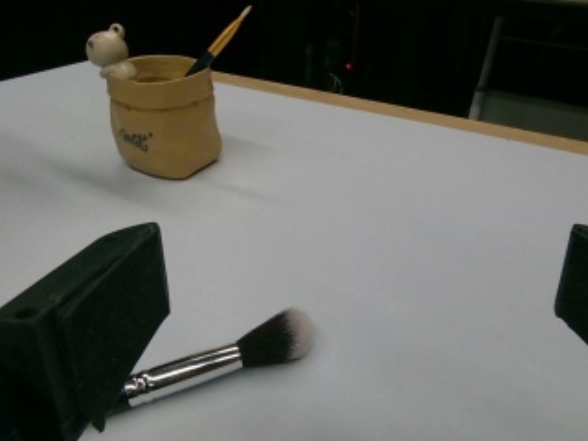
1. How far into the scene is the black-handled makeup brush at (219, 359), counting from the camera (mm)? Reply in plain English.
Seen from the camera, the black-handled makeup brush at (219, 359) lies at a depth of 169 mm.
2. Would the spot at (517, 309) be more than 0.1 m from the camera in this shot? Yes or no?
Yes.
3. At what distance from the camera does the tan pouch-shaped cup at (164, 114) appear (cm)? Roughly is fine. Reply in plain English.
In this image, the depth of the tan pouch-shaped cup at (164, 114) is roughly 29 cm.
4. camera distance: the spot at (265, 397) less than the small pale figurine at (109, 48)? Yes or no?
Yes.
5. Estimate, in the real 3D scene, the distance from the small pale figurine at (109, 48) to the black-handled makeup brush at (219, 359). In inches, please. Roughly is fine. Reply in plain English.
The distance of the small pale figurine at (109, 48) from the black-handled makeup brush at (219, 359) is about 9 in.
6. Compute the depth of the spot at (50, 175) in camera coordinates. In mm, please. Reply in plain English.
The camera is separated from the spot at (50, 175) by 330 mm.
